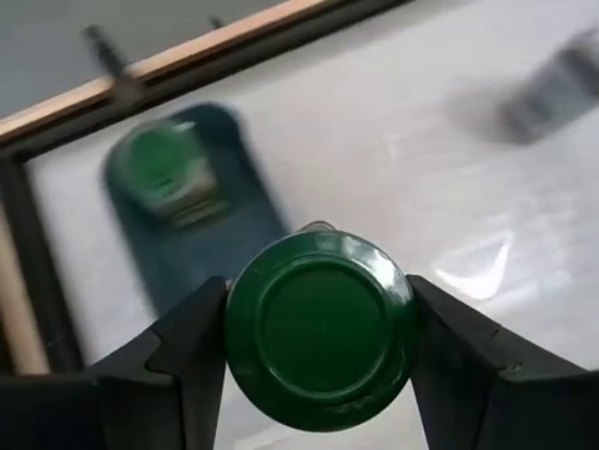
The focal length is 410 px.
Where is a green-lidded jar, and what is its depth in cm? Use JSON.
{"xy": [318, 328], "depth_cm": 8.6}
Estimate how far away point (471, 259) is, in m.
0.306
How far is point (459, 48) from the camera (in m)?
0.329
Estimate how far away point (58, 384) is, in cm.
3.6
